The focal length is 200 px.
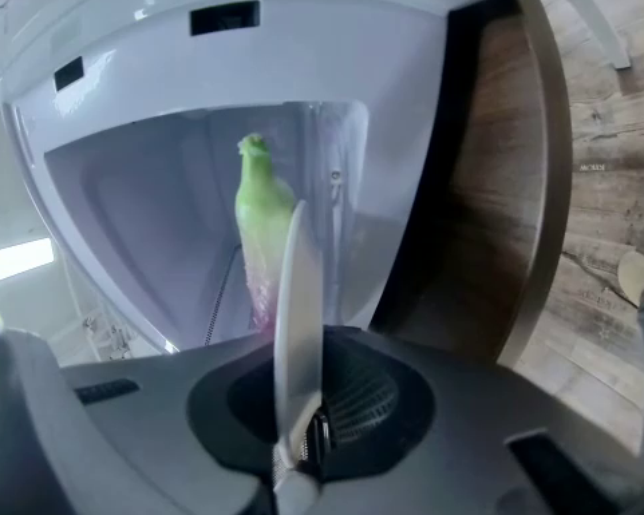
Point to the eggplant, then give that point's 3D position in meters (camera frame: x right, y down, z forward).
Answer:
(261, 220), at (-0.030, -0.018, 0.098)

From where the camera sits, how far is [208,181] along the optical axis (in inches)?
11.35

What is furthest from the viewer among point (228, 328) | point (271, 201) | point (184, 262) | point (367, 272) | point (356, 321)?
point (228, 328)

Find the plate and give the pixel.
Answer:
(299,300)

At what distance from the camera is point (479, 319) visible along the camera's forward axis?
0.258ft

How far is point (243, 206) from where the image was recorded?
0.095 m

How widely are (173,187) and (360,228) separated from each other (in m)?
0.233

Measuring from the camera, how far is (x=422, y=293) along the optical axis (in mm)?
121

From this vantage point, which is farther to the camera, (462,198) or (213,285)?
(213,285)

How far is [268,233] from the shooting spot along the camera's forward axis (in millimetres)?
100

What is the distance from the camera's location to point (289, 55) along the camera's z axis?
45 millimetres

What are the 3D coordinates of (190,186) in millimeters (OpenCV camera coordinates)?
(-191, -97, 248)

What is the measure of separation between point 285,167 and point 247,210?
0.269 m

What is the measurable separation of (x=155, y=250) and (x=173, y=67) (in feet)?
0.615

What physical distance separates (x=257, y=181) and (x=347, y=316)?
12.2 centimetres

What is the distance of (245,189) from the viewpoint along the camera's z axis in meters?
0.093

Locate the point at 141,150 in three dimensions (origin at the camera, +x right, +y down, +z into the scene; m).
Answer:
(-0.166, -0.091, 0.129)

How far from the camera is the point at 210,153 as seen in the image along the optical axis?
0.271 m

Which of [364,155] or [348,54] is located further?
[364,155]
